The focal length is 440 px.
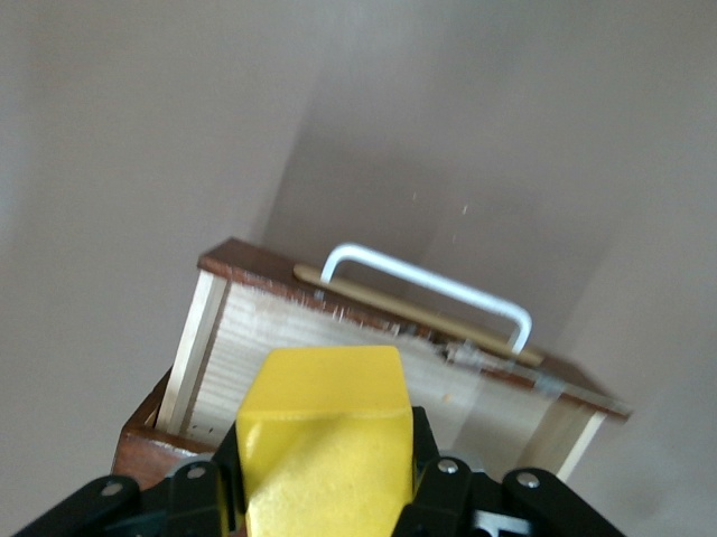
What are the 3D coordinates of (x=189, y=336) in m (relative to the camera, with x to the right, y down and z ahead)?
(-0.124, 0.048, 0.313)

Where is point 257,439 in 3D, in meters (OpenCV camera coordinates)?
(-0.031, 0.050, 0.127)

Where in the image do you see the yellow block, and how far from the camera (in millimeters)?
(324,443), 129 millimeters

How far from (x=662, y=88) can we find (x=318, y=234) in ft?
1.210

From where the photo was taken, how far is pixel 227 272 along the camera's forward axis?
28.2cm

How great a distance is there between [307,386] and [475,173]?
35.9cm

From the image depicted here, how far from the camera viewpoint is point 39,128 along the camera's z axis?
0.430 meters

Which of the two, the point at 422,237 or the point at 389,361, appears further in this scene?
the point at 422,237

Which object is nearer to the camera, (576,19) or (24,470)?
(576,19)

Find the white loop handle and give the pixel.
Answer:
(431, 285)

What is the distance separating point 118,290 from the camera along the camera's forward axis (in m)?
0.481

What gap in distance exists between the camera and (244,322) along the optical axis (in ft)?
1.196

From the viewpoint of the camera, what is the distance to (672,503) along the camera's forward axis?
0.569 meters

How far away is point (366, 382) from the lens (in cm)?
14.6

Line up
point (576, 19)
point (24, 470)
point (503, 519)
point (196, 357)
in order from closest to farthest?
point (503, 519) < point (196, 357) < point (576, 19) < point (24, 470)

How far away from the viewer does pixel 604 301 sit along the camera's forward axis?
0.487m

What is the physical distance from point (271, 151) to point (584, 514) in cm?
41.1

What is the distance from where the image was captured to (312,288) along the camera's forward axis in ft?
1.011

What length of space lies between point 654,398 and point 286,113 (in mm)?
540
